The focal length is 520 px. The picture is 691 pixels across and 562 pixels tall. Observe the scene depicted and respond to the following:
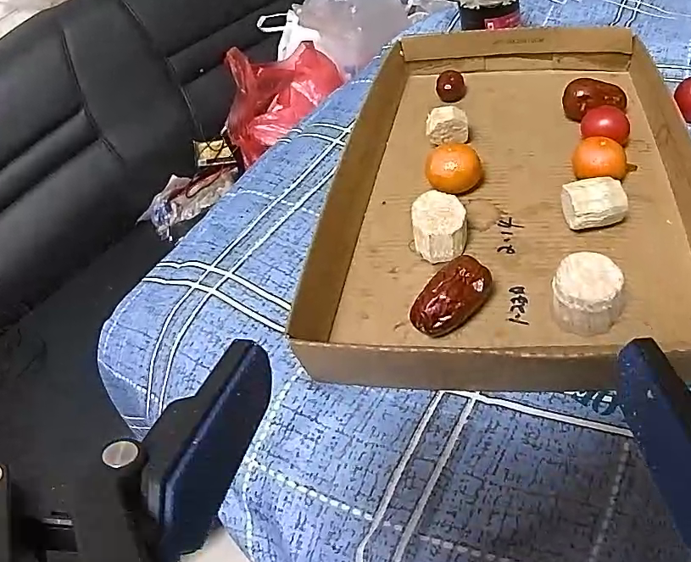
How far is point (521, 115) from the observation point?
1.159 feet

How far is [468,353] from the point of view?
0.666ft

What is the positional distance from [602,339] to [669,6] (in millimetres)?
437

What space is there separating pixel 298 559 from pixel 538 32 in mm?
404

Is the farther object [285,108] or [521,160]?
[285,108]

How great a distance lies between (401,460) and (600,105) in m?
0.267

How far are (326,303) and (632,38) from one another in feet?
1.057

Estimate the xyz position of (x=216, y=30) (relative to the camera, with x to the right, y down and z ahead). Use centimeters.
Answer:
(-30.6, -53.8, 104.3)

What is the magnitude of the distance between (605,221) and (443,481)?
0.162m

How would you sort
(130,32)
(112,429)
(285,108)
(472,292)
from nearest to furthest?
(472,292) → (112,429) → (285,108) → (130,32)

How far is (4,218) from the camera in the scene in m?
0.920

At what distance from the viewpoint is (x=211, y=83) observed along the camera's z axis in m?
1.053

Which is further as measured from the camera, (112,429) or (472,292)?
(112,429)

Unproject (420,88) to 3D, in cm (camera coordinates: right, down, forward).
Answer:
(6.0, -16.0, 41.1)

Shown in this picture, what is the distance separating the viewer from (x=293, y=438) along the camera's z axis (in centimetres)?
23.7

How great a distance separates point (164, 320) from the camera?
0.299 metres

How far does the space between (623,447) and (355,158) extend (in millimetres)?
229

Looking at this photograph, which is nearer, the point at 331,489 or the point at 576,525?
the point at 576,525

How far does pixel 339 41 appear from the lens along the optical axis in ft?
2.768

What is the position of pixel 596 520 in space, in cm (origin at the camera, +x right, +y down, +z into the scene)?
(9.1, 9.8, 17.2)

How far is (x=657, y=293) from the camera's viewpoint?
231 mm

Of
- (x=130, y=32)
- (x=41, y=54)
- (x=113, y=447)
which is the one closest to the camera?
(x=113, y=447)

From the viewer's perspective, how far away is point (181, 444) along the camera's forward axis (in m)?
0.085
